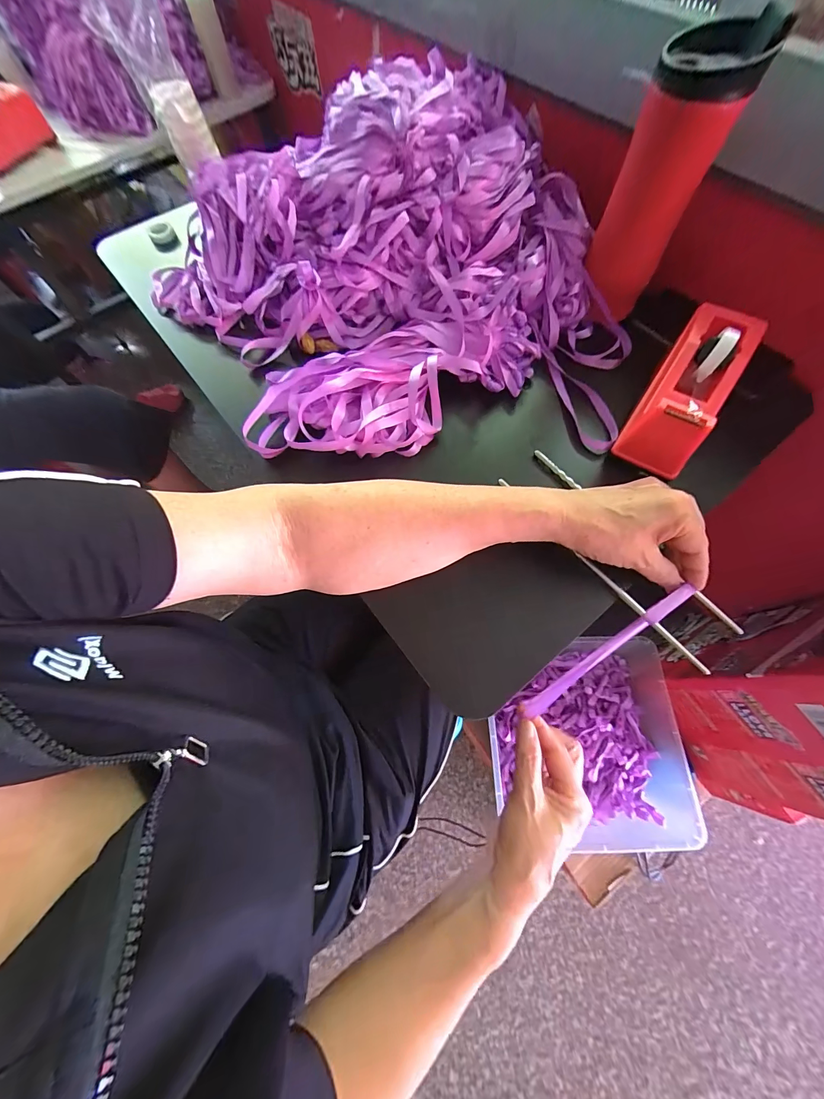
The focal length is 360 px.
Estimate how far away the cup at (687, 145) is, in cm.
34.2
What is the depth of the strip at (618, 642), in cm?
30.0
